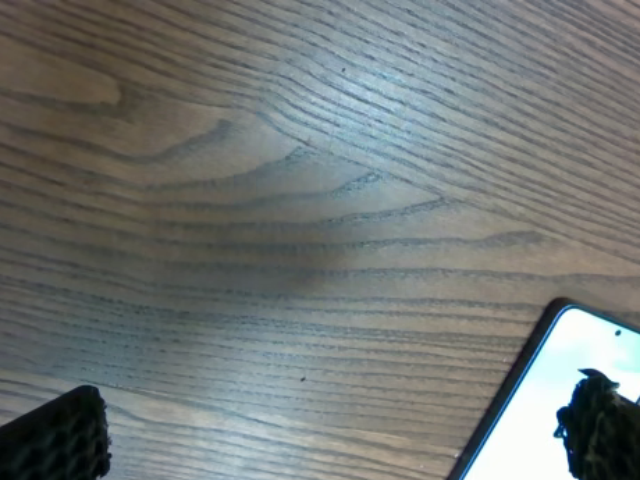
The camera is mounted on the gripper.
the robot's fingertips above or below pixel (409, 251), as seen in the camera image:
below
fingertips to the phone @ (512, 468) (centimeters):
19.6
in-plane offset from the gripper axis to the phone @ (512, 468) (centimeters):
right: 10.1 / down: 13.9
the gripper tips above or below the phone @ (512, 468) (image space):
above
